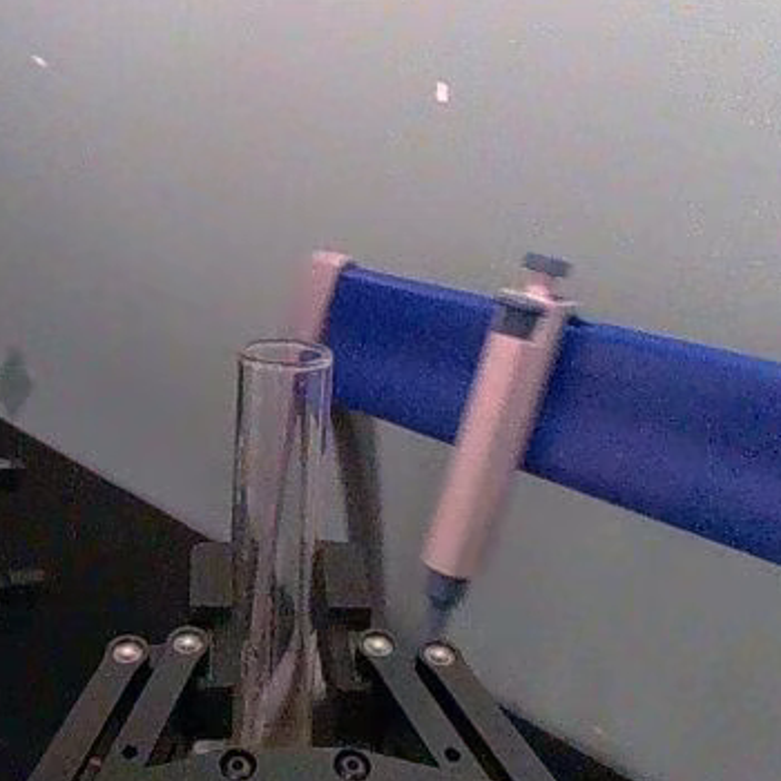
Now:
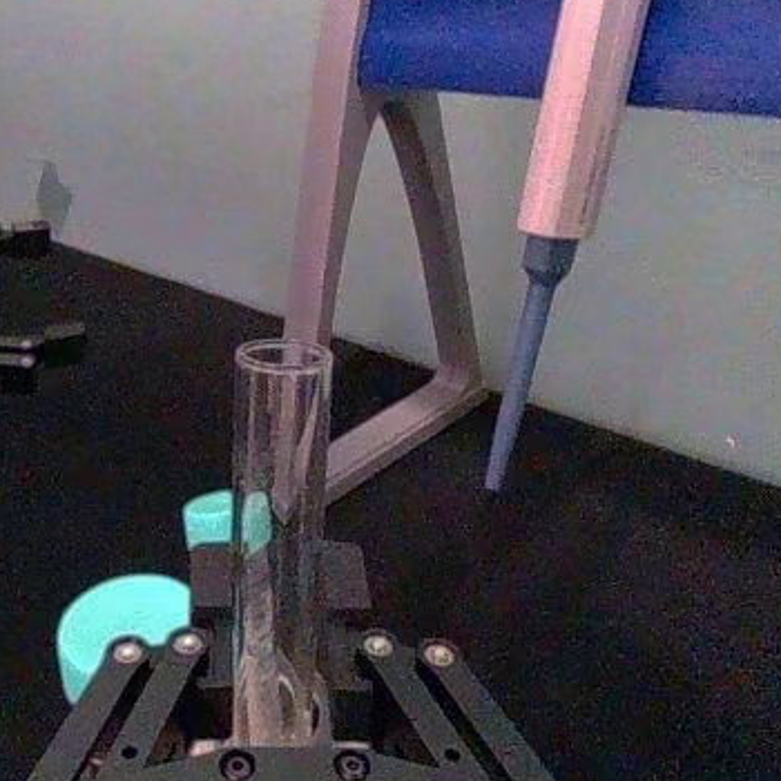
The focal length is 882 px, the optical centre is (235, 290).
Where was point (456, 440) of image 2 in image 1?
hidden
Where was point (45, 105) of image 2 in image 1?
[20, 304]
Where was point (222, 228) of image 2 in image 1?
[169, 450]
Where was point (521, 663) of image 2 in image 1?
out of view
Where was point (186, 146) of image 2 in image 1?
[147, 370]
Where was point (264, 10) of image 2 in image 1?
[234, 273]
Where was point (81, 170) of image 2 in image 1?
[44, 369]
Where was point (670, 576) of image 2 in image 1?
out of view
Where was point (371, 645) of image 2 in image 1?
on the gripper
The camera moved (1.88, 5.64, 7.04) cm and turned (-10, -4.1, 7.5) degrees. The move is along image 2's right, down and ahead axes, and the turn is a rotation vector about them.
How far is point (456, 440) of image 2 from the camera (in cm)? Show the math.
In image 1: hidden, so can't triangulate
Depth by eye ≈ 48.8 cm
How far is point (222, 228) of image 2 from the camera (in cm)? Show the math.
In image 1: (169, 450)
Lens distortion: small
With the camera's turn undone = (169, 450) rotated by (10, 4.1, -7.5) degrees = (244, 298)
Disparity in y = 298 - 228 = 70 px
Pixels from centre = 298 - 290 = 8 px
Depth = (focal length * move down - pixels from centre * move ahead) / disparity = (882 * 5.64 - 8 * 7.04) / 70 = (4974.48 - 56.32) / 70 = 4918.16 / 70 = 70.3 cm
